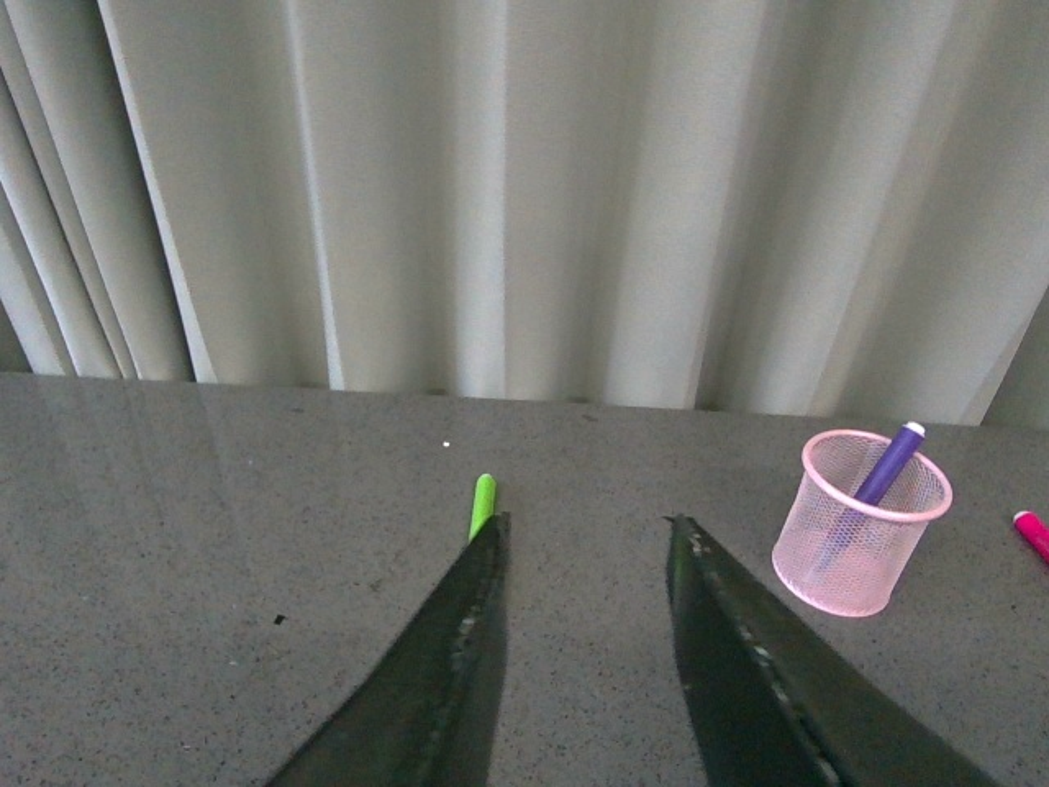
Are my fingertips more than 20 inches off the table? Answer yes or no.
no
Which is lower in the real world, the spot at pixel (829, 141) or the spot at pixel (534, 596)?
The spot at pixel (534, 596) is lower.
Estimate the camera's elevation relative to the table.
The camera is at 13.3 inches.
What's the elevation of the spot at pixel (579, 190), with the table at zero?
It's 8.3 inches up.
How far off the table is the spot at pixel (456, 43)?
It's 12.5 inches up.
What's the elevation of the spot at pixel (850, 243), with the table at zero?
Its height is 7.2 inches.
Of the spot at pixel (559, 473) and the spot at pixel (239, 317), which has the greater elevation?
It's the spot at pixel (239, 317).
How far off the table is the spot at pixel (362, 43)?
It's 12.4 inches up.
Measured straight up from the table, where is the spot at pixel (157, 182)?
Its height is 8.2 inches.
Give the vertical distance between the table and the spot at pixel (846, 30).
It's 13.4 inches up.
